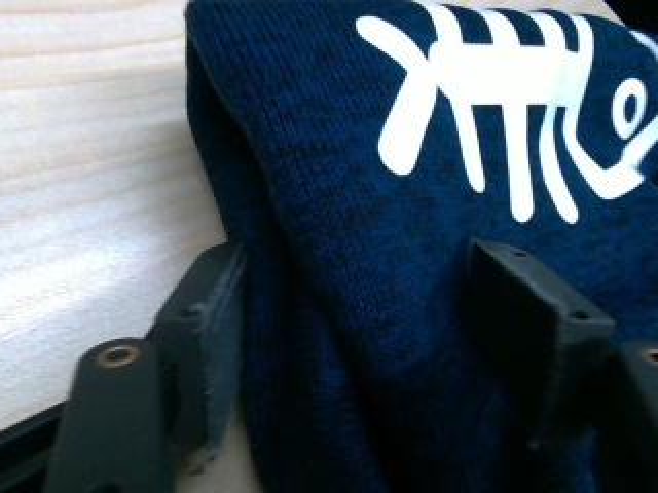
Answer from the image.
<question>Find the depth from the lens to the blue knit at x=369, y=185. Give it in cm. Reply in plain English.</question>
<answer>In camera coordinates, the blue knit at x=369, y=185 has a depth of 8.4 centimeters.</answer>
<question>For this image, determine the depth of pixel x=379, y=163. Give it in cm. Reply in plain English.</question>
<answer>Measured from the camera, pixel x=379, y=163 is 8.6 centimeters away.</answer>
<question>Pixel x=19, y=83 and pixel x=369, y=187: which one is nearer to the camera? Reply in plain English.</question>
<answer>The nearer to the camera, of pixel x=19, y=83 and pixel x=369, y=187, is pixel x=369, y=187.</answer>
